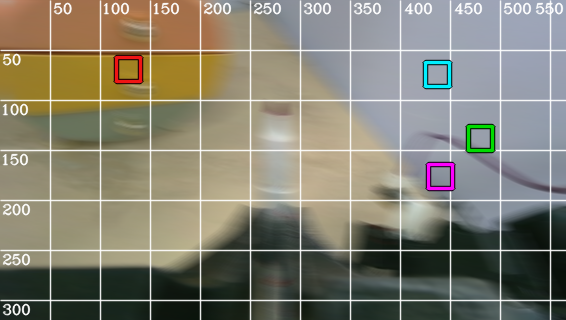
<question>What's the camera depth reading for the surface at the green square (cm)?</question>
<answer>62.9 cm.</answer>
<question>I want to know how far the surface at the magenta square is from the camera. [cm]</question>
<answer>72.3 cm.</answer>
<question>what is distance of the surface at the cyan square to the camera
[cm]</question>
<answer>63.1 cm.</answer>
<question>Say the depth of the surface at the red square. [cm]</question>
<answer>34.0 cm.</answer>
